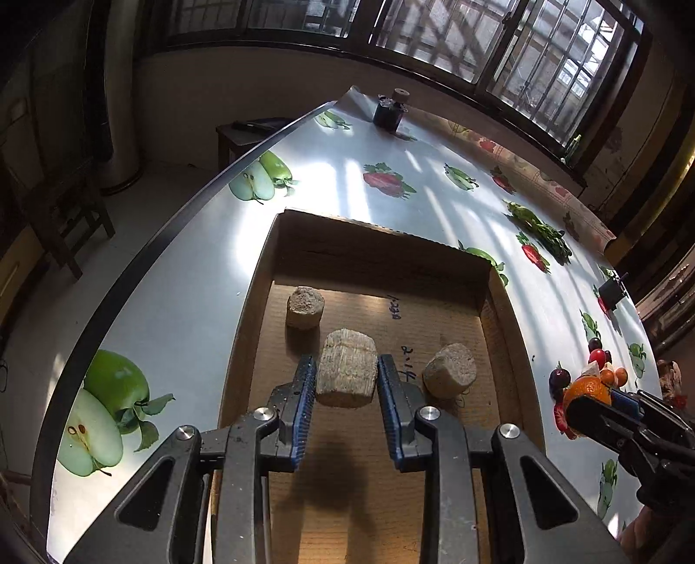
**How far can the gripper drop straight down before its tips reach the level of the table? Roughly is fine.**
roughly 4 cm

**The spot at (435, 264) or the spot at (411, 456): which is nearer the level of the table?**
the spot at (435, 264)

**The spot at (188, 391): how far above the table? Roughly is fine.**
roughly 0 cm

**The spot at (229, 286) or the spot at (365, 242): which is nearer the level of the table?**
the spot at (229, 286)

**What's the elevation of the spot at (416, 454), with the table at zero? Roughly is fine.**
roughly 9 cm

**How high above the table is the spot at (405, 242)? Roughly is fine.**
roughly 3 cm

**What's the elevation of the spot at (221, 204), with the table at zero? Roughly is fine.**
roughly 2 cm

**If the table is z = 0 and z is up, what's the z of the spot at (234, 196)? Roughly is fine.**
roughly 2 cm

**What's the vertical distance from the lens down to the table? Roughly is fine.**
roughly 16 cm

